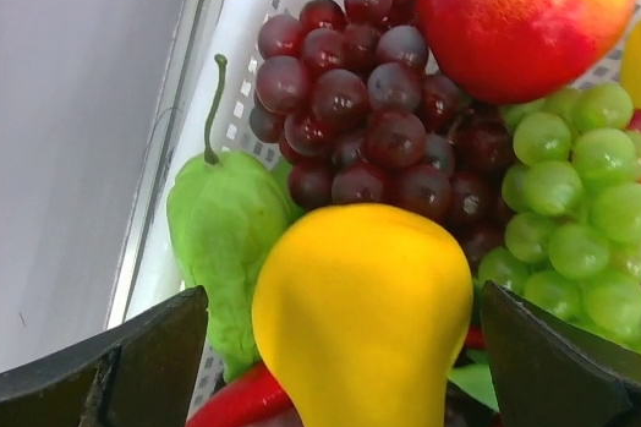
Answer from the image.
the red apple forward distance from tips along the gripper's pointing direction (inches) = 3
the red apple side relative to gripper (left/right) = right
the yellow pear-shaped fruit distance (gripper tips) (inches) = 1
